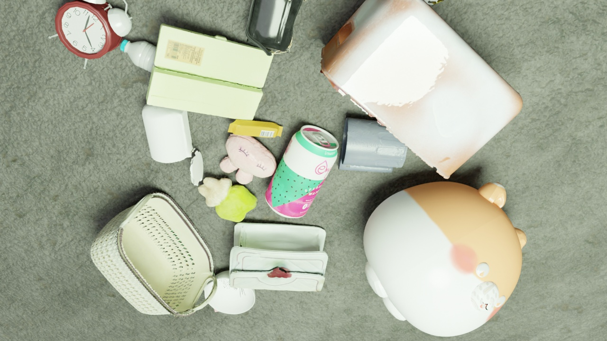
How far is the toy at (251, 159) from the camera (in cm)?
82.3
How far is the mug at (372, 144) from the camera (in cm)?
78.2
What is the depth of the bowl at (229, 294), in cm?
99.6
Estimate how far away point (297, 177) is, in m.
0.759
